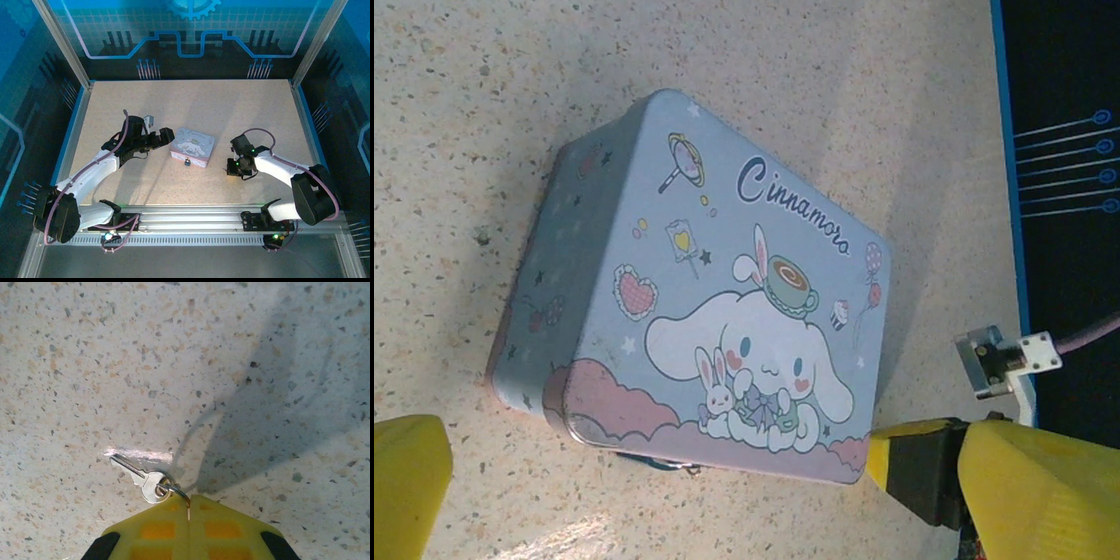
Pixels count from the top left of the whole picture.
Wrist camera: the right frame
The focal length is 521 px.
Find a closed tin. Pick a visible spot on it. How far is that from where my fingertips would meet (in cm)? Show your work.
Where the fingertips would meet: at (702, 444), depth ≈ 9.3 cm
Closed tin: at (697, 308), depth ≈ 19.2 cm
Forward = object depth - fingertip depth = 19.2 - 9.3 = 9.9 cm
Right of the fingertips ≈ -0.1 cm
Down from the fingertips ≈ -1.4 cm
Distance = √(forward² + right² + down²) = √(9.9² + (-0.1)² + (-1.4)²) = 10.0 cm
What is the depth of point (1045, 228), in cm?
67.6
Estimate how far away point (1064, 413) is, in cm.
64.9
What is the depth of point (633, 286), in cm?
17.5
